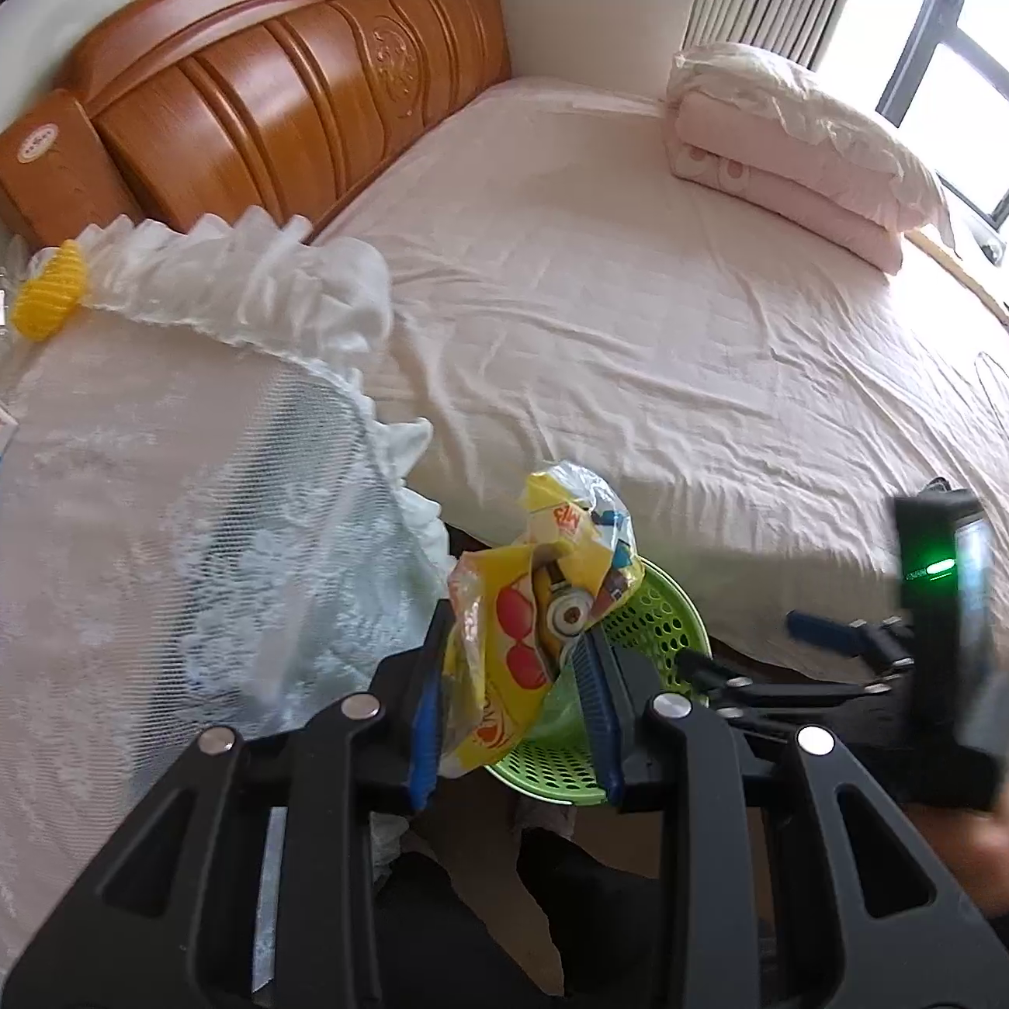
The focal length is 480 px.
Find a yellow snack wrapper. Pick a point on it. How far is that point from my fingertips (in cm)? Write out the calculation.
Where the fingertips would meet: at (512, 630), depth ≈ 13.1 cm
Yellow snack wrapper: at (525, 601), depth ≈ 10.5 cm
Forward = object depth − fingertip depth = 10.5 − 13.1 = -2.6 cm
Right of the fingertips ≈ 0.3 cm
Down from the fingertips ≈ -1.4 cm
Straight-line distance = √(forward² + right² + down²) = √((-2.6)² + 0.3² + (-1.4)²) = 3.0 cm
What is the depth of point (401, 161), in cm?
81.3
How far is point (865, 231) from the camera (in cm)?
75.9
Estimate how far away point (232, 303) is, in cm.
22.2
